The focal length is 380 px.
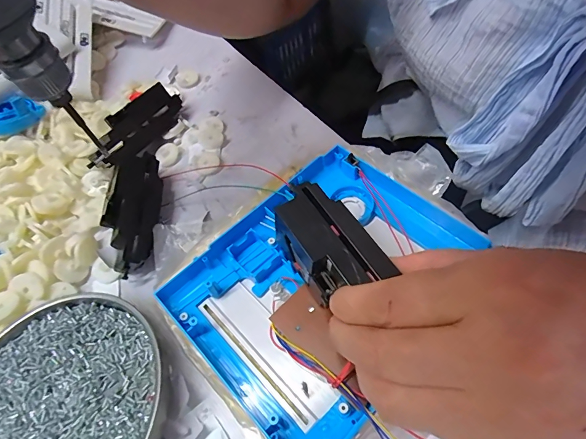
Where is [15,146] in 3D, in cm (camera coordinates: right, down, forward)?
(-24.3, -6.4, 33.1)

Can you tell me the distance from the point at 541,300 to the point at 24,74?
209mm

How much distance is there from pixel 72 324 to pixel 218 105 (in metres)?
0.235

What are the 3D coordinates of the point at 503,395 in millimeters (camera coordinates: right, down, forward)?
(70, 58, 125)

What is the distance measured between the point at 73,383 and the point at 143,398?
0.160 ft

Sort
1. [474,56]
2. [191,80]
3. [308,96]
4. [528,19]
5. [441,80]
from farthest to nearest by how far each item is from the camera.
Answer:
[308,96], [191,80], [441,80], [474,56], [528,19]

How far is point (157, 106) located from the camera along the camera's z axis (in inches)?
13.57

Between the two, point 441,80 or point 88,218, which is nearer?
point 441,80

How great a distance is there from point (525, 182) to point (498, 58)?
75mm

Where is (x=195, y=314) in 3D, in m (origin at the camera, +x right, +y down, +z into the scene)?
(-0.060, 0.058, 0.230)

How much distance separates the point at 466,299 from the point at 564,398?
4.2cm

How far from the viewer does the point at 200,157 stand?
13.16 inches

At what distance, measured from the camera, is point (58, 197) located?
31.1 cm

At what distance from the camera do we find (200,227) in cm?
29.5

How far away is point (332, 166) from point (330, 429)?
170 millimetres

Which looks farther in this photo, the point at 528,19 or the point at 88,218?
the point at 88,218

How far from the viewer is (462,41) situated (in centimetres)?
22.0

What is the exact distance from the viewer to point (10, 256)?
276 mm

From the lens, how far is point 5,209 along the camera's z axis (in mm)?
303

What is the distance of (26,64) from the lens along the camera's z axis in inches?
5.96

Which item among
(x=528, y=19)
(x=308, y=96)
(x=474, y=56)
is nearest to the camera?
(x=528, y=19)

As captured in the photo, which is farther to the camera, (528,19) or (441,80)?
(441,80)

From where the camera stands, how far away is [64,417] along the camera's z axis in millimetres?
229
